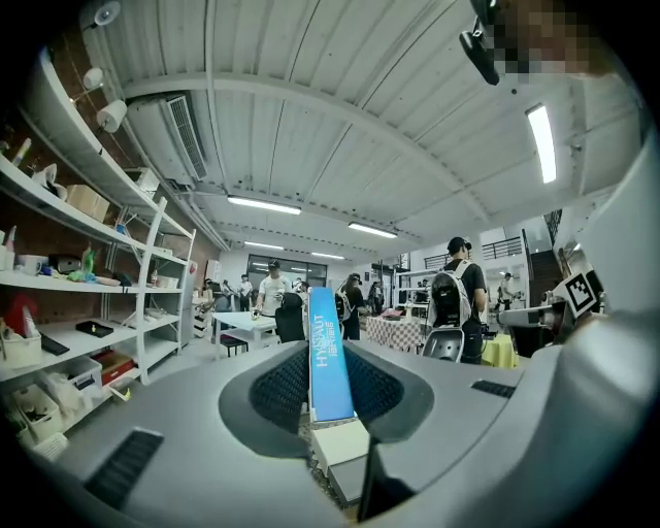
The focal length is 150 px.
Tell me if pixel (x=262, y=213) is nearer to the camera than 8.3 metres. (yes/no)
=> yes
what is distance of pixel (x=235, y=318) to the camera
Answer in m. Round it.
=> 1.73 metres
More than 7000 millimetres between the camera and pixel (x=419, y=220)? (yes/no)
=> no
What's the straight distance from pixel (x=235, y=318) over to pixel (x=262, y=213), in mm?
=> 2524 millimetres
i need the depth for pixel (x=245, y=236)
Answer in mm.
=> 4319 millimetres
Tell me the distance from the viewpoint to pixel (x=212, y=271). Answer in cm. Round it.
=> 418 centimetres
